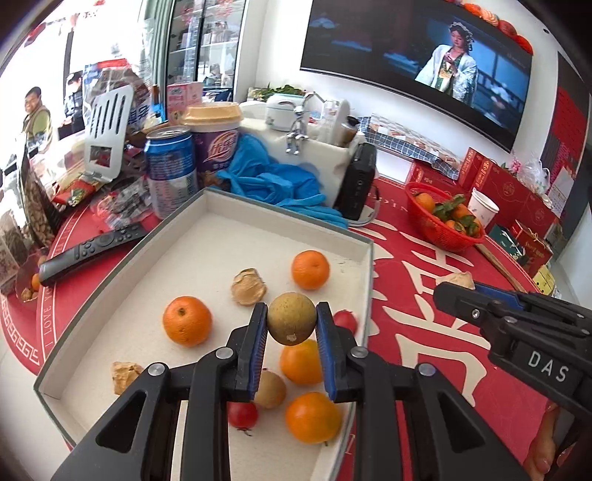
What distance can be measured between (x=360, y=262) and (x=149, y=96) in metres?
0.426

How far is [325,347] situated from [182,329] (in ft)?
0.335

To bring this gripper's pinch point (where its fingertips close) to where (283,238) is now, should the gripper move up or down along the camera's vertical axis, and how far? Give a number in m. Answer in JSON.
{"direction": "up", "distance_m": 0.051}

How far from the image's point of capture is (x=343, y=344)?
0.086 metres

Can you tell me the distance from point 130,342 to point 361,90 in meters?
1.954

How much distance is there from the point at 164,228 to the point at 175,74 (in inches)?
97.72

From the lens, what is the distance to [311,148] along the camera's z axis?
0.869 feet

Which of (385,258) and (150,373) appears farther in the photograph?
(385,258)

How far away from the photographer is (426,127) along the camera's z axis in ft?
4.445

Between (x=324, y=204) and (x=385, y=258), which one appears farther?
(x=324, y=204)

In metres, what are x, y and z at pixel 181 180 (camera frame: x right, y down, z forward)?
(-0.124, -0.082, 0.228)

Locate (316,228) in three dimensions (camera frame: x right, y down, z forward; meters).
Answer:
(0.028, -0.027, 0.246)

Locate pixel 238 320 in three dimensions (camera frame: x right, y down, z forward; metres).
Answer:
(-0.042, 0.056, 0.177)

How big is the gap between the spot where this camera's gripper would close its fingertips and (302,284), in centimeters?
7.0

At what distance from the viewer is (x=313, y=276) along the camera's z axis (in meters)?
0.195

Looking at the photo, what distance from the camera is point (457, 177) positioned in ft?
3.994

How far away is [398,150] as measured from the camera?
1.284m

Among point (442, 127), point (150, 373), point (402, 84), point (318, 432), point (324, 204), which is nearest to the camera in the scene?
point (150, 373)

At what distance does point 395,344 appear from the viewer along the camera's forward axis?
0.182m

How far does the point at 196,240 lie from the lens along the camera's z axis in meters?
0.237

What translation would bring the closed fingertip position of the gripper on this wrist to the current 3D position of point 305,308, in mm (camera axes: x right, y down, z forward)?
(8, -8, -23)

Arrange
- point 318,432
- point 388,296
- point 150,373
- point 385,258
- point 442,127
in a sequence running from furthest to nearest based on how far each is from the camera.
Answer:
point 442,127 → point 385,258 → point 388,296 → point 318,432 → point 150,373

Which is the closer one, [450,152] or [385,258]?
[385,258]

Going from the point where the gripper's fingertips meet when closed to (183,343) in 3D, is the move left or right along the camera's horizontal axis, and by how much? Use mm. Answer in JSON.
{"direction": "left", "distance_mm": 74}

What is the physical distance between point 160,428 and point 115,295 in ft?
0.524

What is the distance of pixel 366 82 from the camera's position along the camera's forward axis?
1.286 m

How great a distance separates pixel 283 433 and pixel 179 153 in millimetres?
272
